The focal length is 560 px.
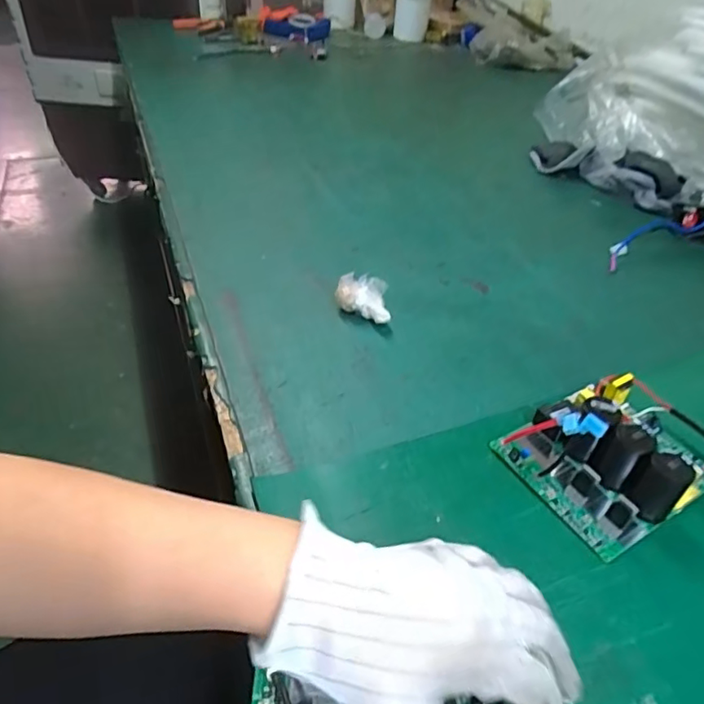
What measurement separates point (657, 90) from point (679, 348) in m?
0.65

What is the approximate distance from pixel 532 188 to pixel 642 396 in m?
0.56

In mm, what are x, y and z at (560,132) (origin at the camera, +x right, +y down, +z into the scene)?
(426, -449, 1151)

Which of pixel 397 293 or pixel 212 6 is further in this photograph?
pixel 212 6

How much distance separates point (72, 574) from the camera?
236mm

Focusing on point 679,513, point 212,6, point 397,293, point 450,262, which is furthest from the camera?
point 212,6

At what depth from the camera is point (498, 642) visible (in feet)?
0.79

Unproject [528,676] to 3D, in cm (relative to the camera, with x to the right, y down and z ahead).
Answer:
(7.6, 14.0, 24.2)

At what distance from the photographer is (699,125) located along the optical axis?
93.6 centimetres

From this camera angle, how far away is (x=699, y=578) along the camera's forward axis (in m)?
0.39

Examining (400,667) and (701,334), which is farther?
(701,334)

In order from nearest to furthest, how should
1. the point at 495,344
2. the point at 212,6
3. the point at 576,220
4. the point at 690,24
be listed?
1. the point at 495,344
2. the point at 576,220
3. the point at 690,24
4. the point at 212,6

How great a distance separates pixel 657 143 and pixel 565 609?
36.23 inches

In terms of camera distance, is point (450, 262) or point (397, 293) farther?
point (450, 262)

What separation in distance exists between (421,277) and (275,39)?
136.1 cm

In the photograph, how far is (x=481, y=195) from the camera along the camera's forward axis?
0.93m

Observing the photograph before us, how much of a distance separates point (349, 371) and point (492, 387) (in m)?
0.14

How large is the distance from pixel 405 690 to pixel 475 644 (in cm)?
3.4

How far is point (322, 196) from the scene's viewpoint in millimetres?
820

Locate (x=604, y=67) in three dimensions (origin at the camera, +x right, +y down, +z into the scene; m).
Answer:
(0.497, -0.561, 1.109)

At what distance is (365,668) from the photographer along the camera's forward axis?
227 mm

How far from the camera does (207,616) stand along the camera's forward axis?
239 millimetres

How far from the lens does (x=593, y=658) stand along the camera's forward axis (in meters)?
0.34
